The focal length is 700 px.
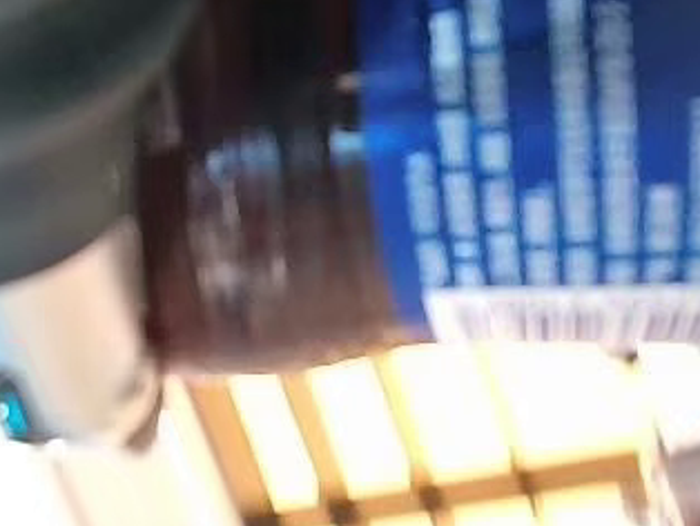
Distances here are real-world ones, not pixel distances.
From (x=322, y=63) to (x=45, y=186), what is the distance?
33 millimetres

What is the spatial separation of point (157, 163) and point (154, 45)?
0.022m

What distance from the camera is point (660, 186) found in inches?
3.00

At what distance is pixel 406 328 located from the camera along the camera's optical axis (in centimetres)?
8.9

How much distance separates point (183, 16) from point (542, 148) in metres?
0.040

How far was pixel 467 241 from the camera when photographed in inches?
3.15

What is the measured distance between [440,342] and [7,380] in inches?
2.20

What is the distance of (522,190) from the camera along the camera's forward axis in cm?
7.7

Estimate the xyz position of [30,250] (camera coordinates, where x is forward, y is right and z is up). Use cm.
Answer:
(7.4, -3.5, 0.1)

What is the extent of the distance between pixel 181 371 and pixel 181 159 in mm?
32

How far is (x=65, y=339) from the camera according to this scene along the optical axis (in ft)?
0.283

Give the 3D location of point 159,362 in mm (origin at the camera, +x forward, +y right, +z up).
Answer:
(99, -27, -14)

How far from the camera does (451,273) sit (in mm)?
81

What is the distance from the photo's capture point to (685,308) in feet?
0.262

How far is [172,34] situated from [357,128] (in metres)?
0.023

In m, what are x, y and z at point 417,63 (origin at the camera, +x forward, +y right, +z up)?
(0.075, 0.007, 0.022)

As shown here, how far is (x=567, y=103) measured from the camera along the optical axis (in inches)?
2.92

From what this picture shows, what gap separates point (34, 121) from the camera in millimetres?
61
